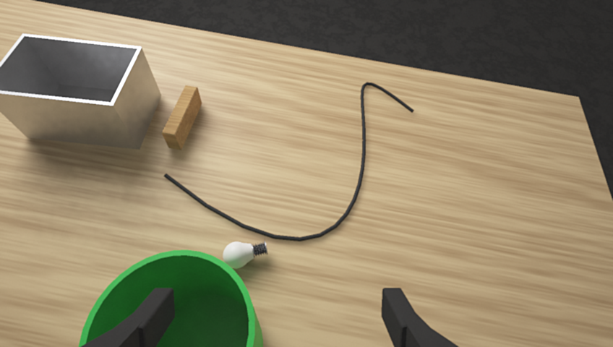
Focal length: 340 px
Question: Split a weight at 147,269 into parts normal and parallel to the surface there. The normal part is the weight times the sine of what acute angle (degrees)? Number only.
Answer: 0

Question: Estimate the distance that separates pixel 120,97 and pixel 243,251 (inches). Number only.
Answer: 6.7

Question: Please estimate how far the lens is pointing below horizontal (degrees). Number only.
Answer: 59

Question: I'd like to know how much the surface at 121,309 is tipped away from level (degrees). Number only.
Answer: 90

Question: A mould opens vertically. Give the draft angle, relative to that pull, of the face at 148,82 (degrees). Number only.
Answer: 0

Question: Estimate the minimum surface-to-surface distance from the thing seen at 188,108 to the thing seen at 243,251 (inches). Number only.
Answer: 4.6

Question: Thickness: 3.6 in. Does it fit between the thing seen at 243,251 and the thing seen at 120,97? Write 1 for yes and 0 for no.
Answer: 1

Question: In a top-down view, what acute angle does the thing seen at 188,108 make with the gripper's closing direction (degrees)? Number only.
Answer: 80

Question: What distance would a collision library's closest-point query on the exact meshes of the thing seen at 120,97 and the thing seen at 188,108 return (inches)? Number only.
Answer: 1.1

